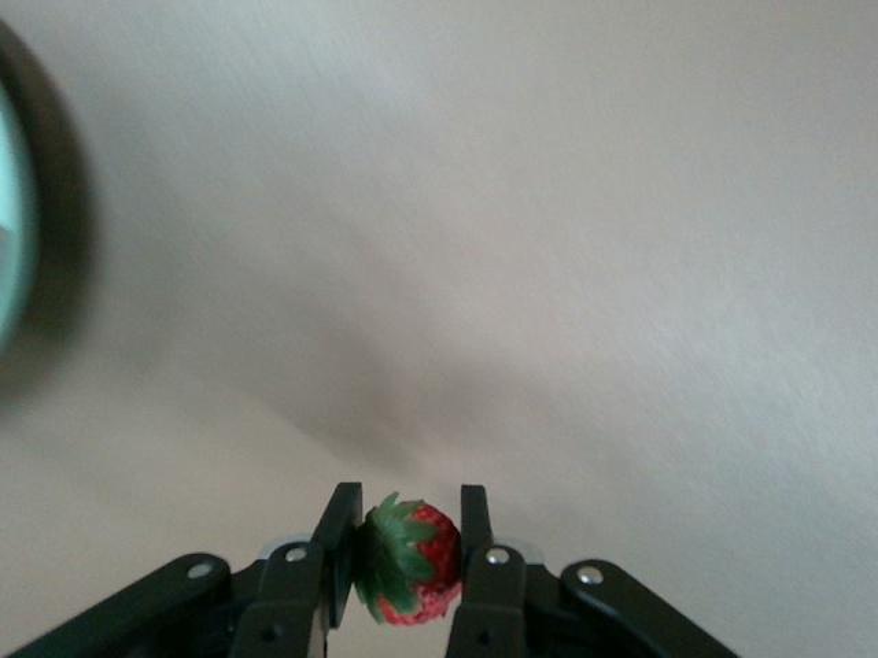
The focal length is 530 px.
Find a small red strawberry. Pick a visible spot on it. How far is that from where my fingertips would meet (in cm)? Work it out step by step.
Where the fingertips would meet: pixel (409, 535), depth ≈ 16.4 cm
Small red strawberry: pixel (412, 565), depth ≈ 13.0 cm
Forward = object depth - fingertip depth = 13.0 - 16.4 = -3.4 cm
Right of the fingertips ≈ 0.3 cm
Down from the fingertips ≈ -0.5 cm
Straight-line distance = sqrt(forward^2 + right^2 + down^2) = sqrt((-3.4)^2 + 0.3^2 + (-0.5)^2) = 3.4 cm
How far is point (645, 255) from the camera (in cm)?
18.9
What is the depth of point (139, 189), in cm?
20.3
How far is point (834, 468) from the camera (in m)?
0.19
